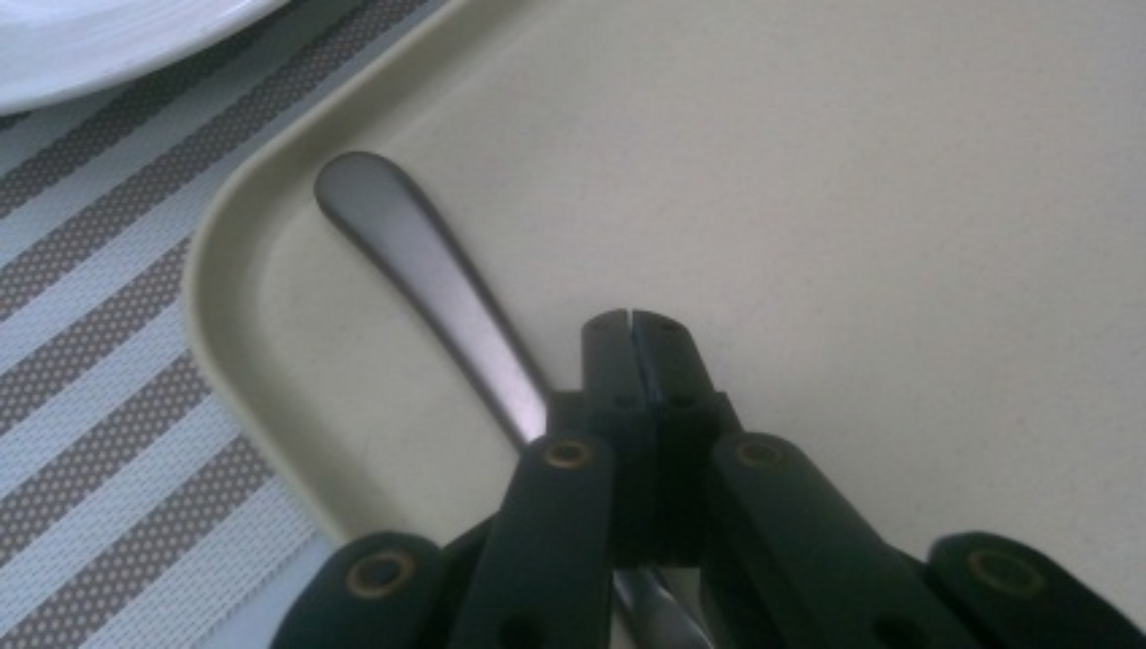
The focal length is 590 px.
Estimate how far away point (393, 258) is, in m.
0.12
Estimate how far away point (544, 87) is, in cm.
13.4
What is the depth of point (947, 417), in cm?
11.2
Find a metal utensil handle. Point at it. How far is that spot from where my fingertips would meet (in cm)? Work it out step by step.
Where the fingertips would meet: at (623, 363), depth ≈ 11.4 cm
Metal utensil handle: at (417, 266), depth ≈ 11.9 cm
Forward = object depth − fingertip depth = 11.9 − 11.4 = 0.5 cm
Right of the fingertips ≈ -4.1 cm
Down from the fingertips ≈ -1.9 cm
Straight-line distance = √(forward² + right² + down²) = √(0.5² + (-4.1)² + (-1.9)²) = 4.5 cm
